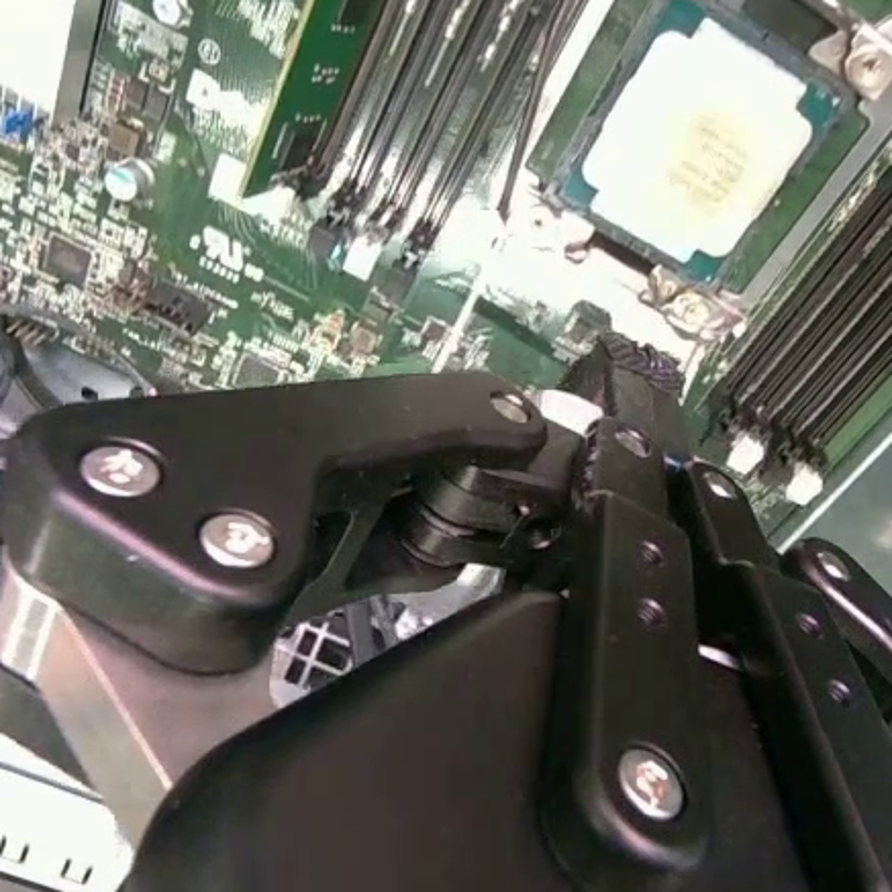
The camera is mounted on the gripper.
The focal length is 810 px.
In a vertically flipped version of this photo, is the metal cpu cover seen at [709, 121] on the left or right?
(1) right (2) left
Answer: 1
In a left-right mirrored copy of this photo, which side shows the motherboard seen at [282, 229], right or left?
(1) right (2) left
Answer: 1
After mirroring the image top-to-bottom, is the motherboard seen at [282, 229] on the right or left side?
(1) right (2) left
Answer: 2
